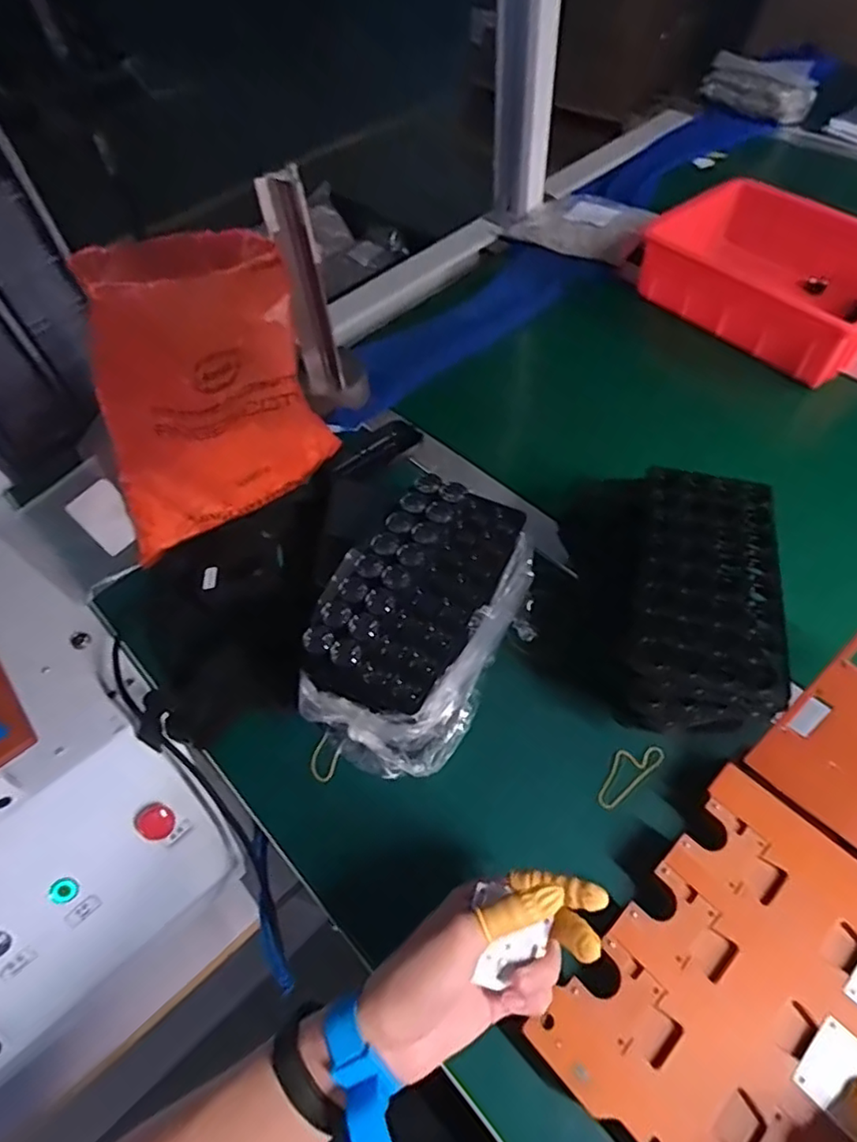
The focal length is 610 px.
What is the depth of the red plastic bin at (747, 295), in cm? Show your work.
Edge pixels: (636, 283), (856, 283)
Actual size ~ 28.0 cm
Apparent size = 856 - 636 = 220 px
Depth = focal length * actual size / apparent size = 610 * 28.0 / 220 = 77.6 cm
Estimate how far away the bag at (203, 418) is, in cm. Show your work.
Edge pixels: (161, 237), (242, 517)
Actual size ~ 26.3 cm
Apparent size = sqrt((242 - 161)**2 + (517 - 237)**2) = 291 px
Depth = focal length * actual size / apparent size = 610 * 26.3 / 291 = 55.1 cm
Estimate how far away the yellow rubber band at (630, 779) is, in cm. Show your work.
Edge pixels: (597, 804), (658, 746)
Actual size ~ 6.8 cm
Apparent size = sqrt((658 - 597)**2 + (804 - 746)**2) = 84 px
Depth = focal length * actual size / apparent size = 610 * 6.8 / 84 = 49.4 cm
